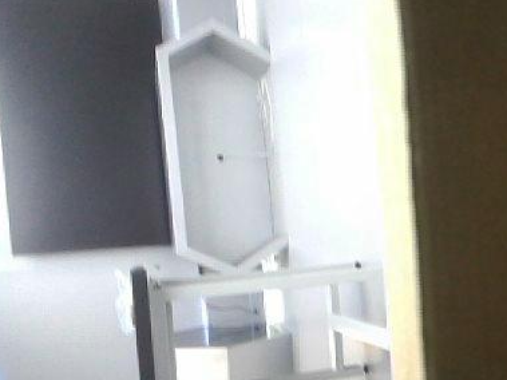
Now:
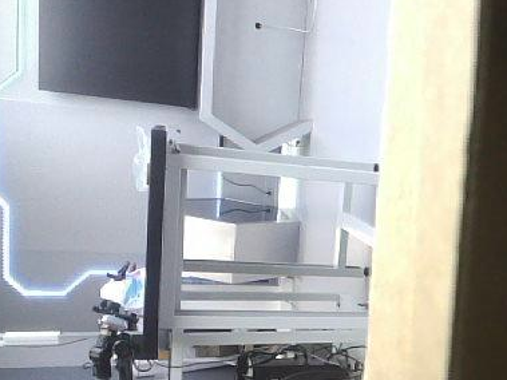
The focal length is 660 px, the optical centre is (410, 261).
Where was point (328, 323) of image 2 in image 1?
out of view
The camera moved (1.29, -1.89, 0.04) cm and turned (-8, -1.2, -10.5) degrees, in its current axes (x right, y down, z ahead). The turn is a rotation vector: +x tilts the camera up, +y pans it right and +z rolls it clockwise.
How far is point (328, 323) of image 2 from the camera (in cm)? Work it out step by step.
In image 1: out of view, so can't triangulate
Depth by eye ≈ 324.7 cm
